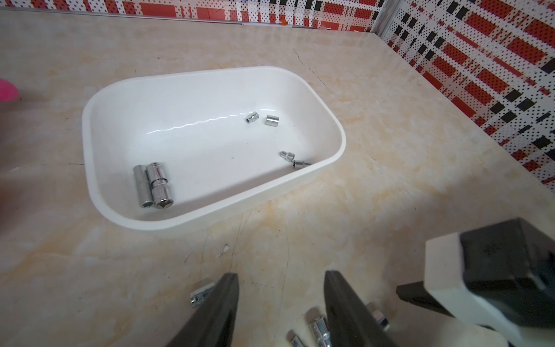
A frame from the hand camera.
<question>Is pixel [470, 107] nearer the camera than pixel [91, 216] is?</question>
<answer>nope</answer>
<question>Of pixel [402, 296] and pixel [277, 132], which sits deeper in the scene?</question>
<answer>pixel [277, 132]</answer>
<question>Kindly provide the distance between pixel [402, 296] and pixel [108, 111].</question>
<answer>34.3 centimetres</answer>
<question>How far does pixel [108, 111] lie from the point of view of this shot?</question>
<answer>19.1 centimetres</answer>
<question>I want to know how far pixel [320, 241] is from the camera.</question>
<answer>22.7 centimetres</answer>
